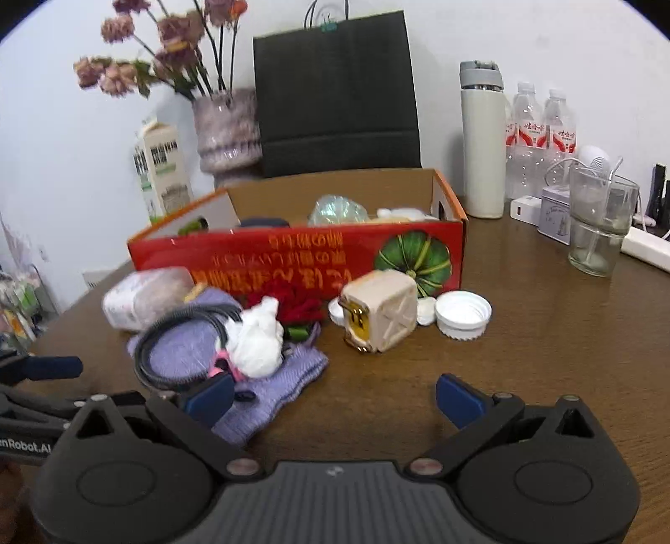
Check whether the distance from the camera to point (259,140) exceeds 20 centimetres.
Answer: Yes.
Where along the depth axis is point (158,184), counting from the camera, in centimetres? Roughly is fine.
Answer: Around 44 centimetres.
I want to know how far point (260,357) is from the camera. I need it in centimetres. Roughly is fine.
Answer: Around 17 centimetres.
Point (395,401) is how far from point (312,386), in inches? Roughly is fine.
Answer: Around 2 inches.
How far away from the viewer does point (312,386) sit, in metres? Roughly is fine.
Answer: Around 0.18 metres.
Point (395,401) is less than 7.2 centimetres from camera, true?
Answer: No.
